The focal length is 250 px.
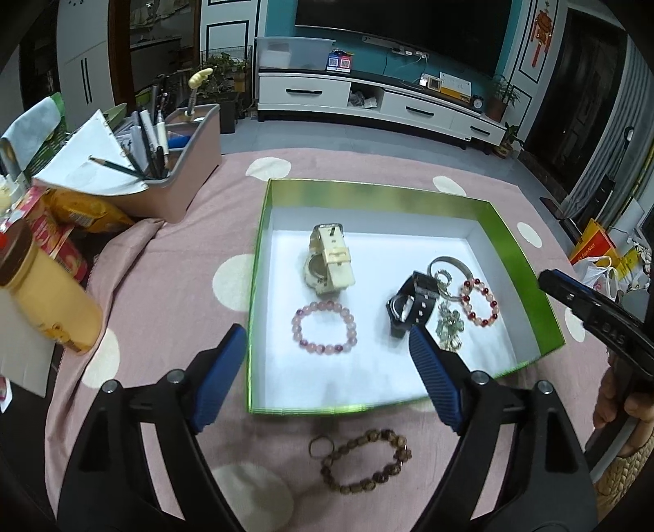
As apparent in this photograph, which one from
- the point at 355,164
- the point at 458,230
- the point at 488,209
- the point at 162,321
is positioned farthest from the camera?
the point at 355,164

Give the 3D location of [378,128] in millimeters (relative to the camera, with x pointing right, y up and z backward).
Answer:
(380, 973, -1660)

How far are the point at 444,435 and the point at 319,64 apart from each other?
179.5 centimetres

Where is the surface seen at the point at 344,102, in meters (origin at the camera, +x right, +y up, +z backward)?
(0.117, 1.055, -1.460)

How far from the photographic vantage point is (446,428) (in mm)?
169

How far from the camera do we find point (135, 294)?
20.9cm

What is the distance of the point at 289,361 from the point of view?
7.71 inches

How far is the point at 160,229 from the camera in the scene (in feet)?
0.879

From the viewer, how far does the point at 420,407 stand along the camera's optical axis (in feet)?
0.596

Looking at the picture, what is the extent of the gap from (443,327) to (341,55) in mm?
1772

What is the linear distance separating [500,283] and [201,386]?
0.316m

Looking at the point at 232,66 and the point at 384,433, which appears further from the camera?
the point at 232,66

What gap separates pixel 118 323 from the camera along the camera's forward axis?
0.185m

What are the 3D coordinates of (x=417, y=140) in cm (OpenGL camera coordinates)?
(68.8, 89.9, -166.4)

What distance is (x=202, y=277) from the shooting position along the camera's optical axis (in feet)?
0.778

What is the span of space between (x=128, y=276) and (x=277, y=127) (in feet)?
5.069

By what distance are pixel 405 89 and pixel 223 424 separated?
188.4cm

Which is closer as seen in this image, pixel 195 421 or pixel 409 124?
pixel 195 421

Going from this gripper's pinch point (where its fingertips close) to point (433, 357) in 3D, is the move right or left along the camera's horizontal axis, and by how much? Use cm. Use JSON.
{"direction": "right", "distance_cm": 4.1}

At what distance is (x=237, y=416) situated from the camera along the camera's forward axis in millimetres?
162

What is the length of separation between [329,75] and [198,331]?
5.408 ft

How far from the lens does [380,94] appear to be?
1.446 metres

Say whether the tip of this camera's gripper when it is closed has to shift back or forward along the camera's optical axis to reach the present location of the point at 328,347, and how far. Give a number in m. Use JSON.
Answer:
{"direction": "forward", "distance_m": 0.078}

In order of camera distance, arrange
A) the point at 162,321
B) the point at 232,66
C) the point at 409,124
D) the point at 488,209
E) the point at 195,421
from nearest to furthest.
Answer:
the point at 195,421
the point at 162,321
the point at 488,209
the point at 232,66
the point at 409,124

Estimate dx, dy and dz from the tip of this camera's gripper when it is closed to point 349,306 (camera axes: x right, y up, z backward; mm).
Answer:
(22, -10, -108)

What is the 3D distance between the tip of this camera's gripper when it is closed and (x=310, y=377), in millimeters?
87

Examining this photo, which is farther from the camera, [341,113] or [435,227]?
[341,113]
